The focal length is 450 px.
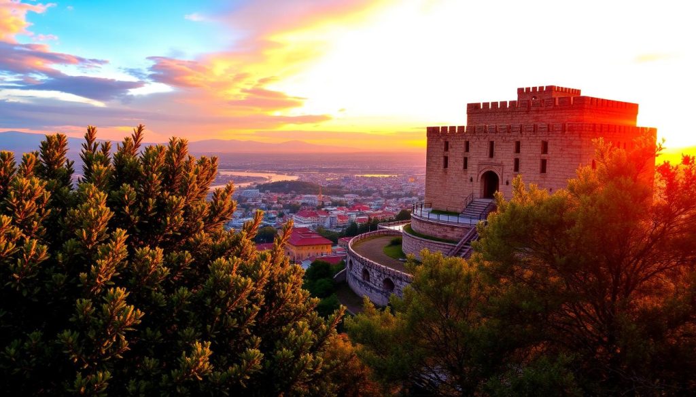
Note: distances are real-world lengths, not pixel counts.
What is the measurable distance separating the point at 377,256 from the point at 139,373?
23.4 m

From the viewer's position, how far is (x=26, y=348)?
6648 mm

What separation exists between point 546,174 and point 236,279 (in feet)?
73.6

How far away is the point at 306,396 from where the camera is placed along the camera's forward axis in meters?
9.48

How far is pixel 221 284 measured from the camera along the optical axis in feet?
26.7

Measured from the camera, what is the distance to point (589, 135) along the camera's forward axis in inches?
960

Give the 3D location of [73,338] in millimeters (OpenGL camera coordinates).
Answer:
(-3955, -2019, -6441)

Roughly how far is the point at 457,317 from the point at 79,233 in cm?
872

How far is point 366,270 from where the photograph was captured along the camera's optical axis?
28609 mm

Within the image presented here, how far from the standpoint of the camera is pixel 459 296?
37.8 feet

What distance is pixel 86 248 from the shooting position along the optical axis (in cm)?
729

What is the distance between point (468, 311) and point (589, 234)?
3815 mm

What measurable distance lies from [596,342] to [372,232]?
2882 centimetres

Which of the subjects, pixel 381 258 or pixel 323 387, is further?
pixel 381 258

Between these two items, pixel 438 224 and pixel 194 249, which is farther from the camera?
pixel 438 224

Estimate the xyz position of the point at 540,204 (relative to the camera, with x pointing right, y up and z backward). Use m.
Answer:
(4.40, -0.14, -10.20)

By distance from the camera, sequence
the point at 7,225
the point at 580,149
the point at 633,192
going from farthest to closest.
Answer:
1. the point at 580,149
2. the point at 633,192
3. the point at 7,225

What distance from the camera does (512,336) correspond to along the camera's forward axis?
9609 mm

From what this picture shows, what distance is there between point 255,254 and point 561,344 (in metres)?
6.86

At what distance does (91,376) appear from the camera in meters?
6.54

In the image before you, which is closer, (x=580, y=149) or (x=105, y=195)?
(x=105, y=195)

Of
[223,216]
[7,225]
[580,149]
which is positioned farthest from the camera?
[580,149]

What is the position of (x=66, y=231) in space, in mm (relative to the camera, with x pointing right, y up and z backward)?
(-4804, -568, -7617)
